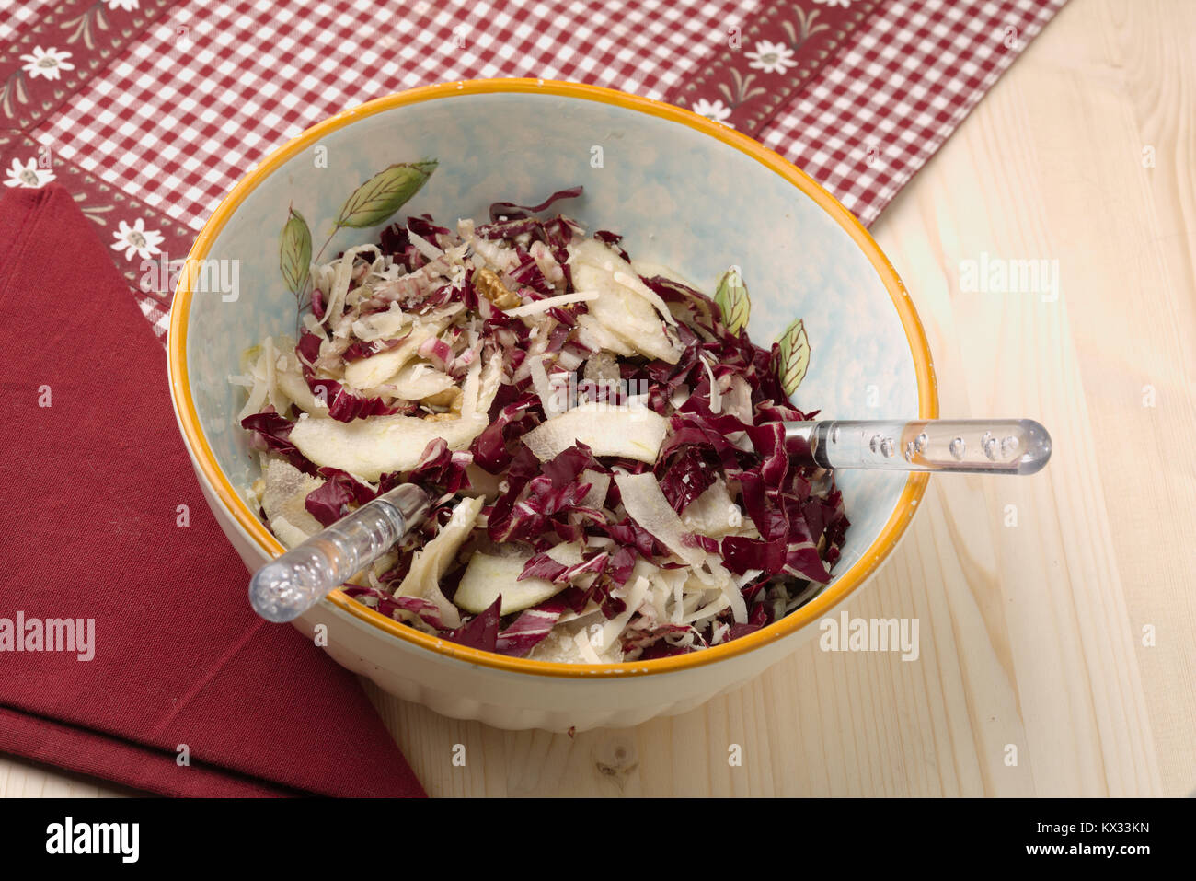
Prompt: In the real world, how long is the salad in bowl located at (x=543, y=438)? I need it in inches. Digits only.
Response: 7.8

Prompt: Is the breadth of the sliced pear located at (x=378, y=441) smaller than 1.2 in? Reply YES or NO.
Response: YES

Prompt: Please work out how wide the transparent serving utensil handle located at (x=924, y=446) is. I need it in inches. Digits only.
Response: 0.6

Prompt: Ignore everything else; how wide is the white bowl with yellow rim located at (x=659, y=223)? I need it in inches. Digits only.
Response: 10.2

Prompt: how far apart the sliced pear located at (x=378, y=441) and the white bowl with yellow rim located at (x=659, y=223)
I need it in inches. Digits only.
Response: 5.7

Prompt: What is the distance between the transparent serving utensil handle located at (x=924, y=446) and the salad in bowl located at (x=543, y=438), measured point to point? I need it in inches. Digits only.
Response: 5.0

